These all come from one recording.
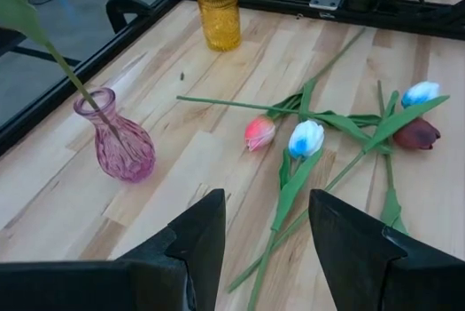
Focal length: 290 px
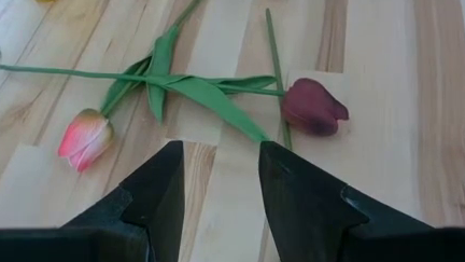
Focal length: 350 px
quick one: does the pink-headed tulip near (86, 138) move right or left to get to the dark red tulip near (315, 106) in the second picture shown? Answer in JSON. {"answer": "right"}
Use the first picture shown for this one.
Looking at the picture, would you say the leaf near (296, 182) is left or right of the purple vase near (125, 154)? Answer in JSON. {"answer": "right"}
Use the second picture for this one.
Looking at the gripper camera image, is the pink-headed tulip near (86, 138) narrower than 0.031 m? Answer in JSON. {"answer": false}
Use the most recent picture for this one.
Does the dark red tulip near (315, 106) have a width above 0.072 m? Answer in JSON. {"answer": false}
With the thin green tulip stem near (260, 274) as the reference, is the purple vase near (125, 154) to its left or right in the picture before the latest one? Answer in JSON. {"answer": "left"}
